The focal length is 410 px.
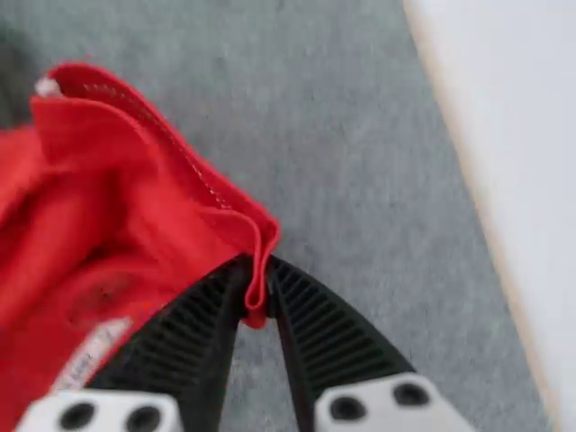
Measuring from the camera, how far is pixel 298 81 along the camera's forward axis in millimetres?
255

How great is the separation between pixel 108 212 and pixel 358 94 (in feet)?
0.573

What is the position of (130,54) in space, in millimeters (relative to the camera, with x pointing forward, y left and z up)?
(214, 80, 81)

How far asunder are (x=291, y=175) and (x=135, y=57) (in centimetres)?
10.5

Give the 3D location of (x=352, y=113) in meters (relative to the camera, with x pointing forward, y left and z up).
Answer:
(0.267, -0.045, 0.063)

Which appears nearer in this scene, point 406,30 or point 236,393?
point 236,393

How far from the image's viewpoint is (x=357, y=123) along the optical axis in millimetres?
268

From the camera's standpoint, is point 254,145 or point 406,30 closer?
point 254,145

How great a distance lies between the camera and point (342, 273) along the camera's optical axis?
0.247 metres

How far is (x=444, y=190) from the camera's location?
291 mm

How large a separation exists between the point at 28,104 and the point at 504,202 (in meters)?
0.289

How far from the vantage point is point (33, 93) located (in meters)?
0.193

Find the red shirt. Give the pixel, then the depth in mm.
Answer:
[99, 233], 182 mm

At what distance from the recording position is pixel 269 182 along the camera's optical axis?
0.236 meters

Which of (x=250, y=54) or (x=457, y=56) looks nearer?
(x=250, y=54)

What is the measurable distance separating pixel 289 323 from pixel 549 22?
0.993 ft

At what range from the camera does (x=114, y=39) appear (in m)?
0.212

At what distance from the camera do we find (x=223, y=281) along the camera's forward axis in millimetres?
122
